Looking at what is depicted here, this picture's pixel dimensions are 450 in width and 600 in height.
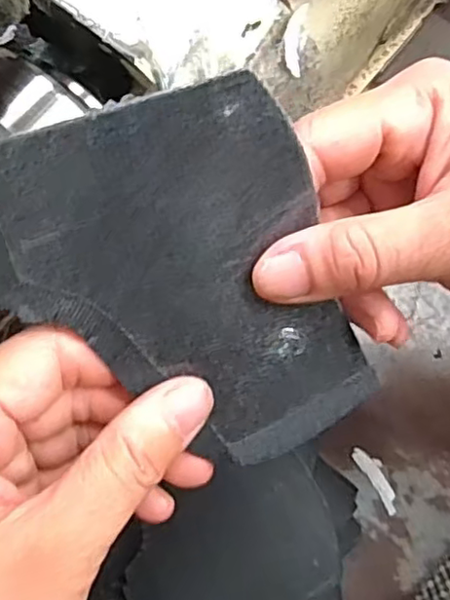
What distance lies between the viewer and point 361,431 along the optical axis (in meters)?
0.35

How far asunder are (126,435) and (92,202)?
0.200 feet

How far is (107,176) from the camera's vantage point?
0.16 metres

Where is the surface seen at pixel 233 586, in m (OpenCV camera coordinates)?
(0.002, 0.118, 0.282)

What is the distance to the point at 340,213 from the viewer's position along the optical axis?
0.20m

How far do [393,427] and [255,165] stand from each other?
0.22m

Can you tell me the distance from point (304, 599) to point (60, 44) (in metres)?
0.25

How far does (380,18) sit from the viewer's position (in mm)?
293

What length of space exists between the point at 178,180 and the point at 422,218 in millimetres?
64

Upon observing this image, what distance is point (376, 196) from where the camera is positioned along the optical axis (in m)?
0.20

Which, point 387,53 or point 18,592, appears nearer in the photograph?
point 18,592

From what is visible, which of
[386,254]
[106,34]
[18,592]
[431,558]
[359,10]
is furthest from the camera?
[431,558]

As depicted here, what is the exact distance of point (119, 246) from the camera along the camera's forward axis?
0.17m

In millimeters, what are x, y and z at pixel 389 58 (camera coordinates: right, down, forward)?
(100, -146, 370)

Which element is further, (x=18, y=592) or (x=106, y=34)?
(x=106, y=34)

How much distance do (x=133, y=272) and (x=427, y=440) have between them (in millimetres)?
237

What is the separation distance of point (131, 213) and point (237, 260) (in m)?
0.03

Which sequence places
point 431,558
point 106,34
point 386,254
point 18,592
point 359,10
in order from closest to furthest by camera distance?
1. point 18,592
2. point 386,254
3. point 106,34
4. point 359,10
5. point 431,558

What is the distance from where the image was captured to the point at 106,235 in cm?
16.4

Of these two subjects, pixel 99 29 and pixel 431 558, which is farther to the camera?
pixel 431 558

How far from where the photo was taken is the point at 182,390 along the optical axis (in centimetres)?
17.4

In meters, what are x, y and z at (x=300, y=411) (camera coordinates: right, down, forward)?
(0.022, 0.032, 0.195)

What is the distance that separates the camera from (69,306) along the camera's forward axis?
16.7 cm
